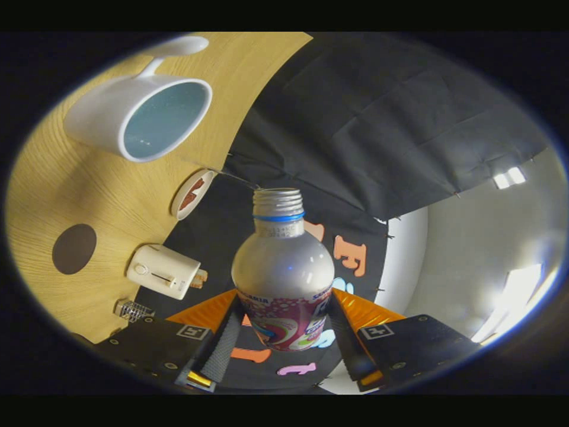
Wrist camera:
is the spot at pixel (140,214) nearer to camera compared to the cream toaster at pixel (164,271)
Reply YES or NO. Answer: YES.
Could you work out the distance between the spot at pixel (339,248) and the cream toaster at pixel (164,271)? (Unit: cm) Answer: Just about 90.4 cm.
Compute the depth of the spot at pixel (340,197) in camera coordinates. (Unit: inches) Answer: Around 42.6 in.
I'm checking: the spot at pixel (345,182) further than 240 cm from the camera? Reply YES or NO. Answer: NO.
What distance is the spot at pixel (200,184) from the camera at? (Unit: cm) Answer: Depth: 54.6 cm.
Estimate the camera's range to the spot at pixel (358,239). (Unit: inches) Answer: About 44.7 in.
